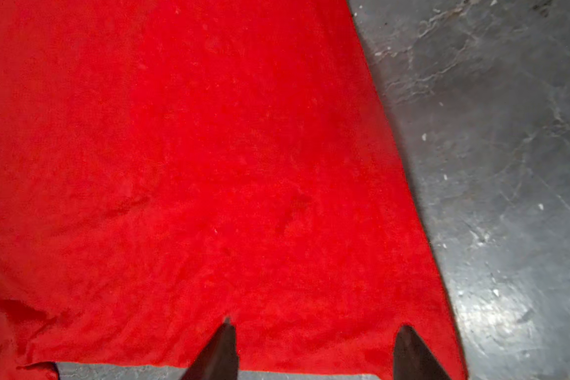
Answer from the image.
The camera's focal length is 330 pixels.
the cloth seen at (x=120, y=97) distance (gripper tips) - 214 millimeters
